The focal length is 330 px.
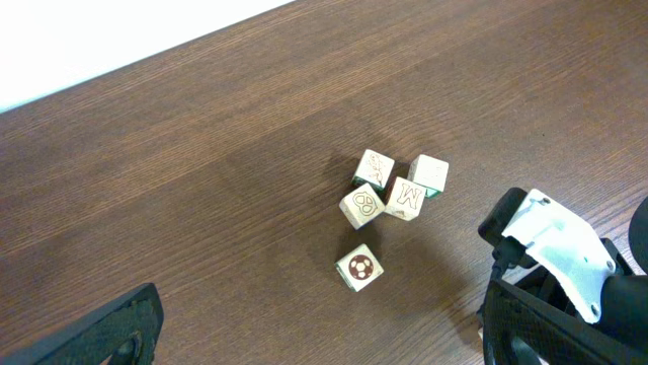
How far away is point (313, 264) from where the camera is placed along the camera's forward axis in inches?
12.49

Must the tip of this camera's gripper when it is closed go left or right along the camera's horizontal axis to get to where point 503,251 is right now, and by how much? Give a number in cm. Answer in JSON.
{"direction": "right", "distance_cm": 11.8}

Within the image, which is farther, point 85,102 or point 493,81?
point 493,81

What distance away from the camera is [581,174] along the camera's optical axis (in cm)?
36.6

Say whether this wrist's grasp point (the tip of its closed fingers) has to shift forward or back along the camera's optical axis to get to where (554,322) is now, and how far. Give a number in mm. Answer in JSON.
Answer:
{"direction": "back", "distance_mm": 25}

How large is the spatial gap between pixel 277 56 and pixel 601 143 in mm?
392

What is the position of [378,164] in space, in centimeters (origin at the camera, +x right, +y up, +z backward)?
(5.1, 1.8, -31.8)

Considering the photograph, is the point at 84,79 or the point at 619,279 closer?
the point at 619,279

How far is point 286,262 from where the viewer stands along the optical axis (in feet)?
1.037

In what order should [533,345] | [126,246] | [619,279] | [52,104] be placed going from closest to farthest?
[533,345]
[619,279]
[126,246]
[52,104]

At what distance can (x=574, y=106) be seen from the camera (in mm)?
392

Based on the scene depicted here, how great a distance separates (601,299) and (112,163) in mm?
417

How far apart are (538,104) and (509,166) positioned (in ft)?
0.309

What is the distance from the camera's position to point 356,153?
0.354 metres

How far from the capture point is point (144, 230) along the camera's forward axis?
315mm

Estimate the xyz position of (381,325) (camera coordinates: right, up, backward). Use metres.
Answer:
(0.052, -0.132, -0.305)

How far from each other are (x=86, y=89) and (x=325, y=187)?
281 mm

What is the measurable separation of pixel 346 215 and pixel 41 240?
29.0cm

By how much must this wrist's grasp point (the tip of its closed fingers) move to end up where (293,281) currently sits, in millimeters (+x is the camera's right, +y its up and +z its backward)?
(-30, -59, -216)

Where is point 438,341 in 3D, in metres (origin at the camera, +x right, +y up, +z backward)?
(0.105, -0.147, -0.304)

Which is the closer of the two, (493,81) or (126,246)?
(126,246)

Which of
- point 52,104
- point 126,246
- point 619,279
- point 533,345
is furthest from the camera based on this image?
point 52,104

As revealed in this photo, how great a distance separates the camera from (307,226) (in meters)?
0.328

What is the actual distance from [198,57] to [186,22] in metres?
0.037

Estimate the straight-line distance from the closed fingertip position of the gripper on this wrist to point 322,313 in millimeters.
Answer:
227

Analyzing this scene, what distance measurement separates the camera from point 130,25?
1.081ft

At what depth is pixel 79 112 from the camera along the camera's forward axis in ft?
1.135
